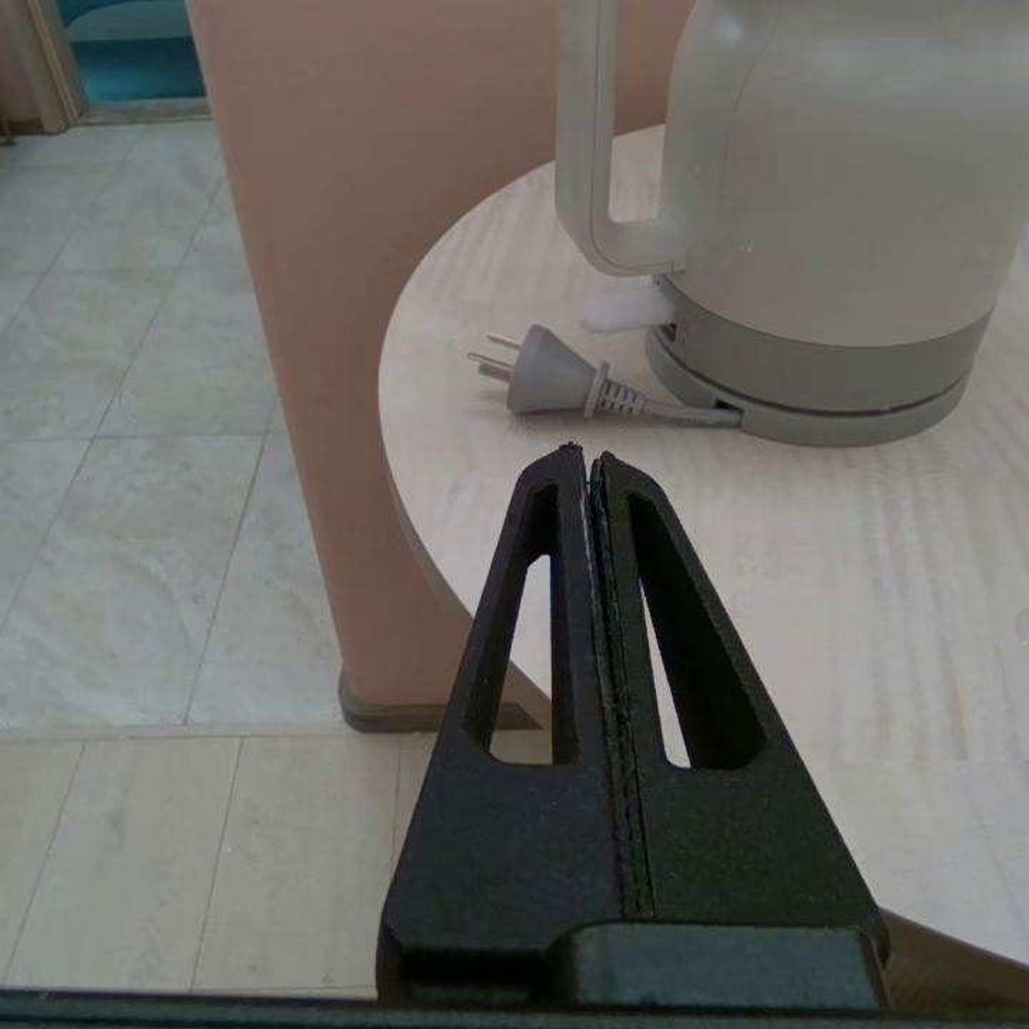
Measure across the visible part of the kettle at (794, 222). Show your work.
Actual span ≈ 17.0 cm
Edges: (562, 222), (1025, 222)
Apparent span = 1025 − 562 = 463 px
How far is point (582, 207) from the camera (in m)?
0.350
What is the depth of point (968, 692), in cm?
29.8
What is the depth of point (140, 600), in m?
1.368
